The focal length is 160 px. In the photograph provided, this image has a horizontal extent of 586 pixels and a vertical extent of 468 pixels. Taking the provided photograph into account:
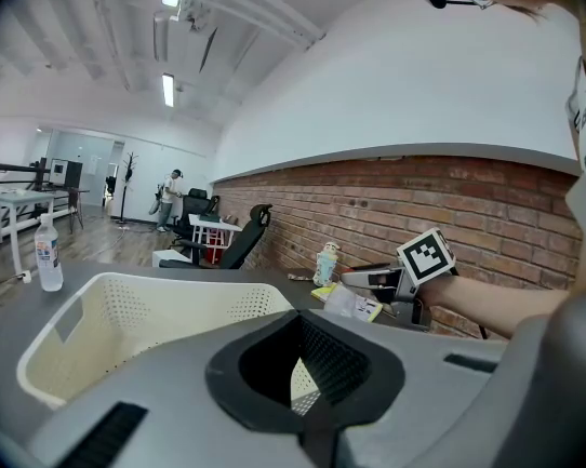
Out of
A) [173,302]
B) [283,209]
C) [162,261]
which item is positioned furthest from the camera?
[283,209]

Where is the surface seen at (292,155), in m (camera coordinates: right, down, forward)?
(-0.005, -0.548, 1.064)

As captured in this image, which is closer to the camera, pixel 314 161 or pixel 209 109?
pixel 314 161

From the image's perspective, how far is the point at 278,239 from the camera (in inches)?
52.26

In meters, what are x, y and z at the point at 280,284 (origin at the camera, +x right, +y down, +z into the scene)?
(-0.056, 0.227, 0.711)

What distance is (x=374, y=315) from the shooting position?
57.0 centimetres

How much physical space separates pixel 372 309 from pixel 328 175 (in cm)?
78.2

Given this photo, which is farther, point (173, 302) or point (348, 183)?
point (348, 183)

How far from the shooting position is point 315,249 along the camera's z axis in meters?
1.00

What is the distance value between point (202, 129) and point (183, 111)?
0.74 m

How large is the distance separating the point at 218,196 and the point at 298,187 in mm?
2770

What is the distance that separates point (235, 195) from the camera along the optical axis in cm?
241.8

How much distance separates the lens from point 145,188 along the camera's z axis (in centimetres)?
330.5

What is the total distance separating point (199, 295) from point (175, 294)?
0.05m

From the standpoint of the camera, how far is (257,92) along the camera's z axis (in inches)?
79.75

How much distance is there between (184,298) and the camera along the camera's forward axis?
0.28 meters

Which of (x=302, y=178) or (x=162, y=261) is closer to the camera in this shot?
(x=162, y=261)

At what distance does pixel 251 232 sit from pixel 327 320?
112.3cm

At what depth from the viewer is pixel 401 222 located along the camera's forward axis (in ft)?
2.02

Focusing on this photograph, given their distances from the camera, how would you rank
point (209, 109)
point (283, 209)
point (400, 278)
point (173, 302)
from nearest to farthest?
point (400, 278) → point (173, 302) → point (283, 209) → point (209, 109)

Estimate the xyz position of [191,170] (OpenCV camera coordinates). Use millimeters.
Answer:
(-2774, -1737, 3900)

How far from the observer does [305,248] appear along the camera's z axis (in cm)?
107.0

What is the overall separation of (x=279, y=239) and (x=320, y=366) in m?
1.24
